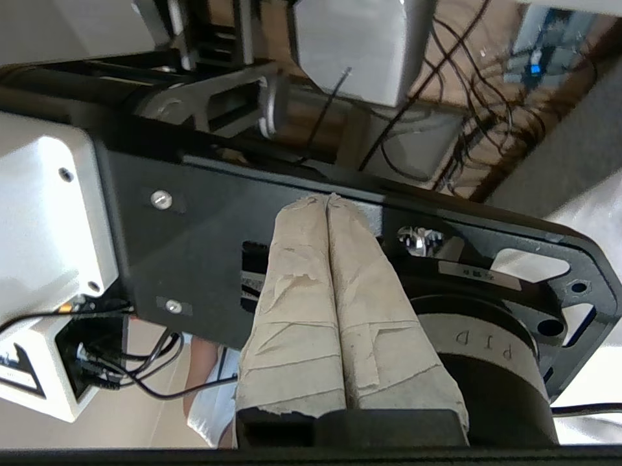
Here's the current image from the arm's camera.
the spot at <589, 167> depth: 25.2 inches
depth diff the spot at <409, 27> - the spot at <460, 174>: -19.8 inches
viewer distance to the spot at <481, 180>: 40.1 inches
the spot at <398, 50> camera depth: 21.8 inches
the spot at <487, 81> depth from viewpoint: 33.4 inches
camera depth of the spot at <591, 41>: 29.1 inches
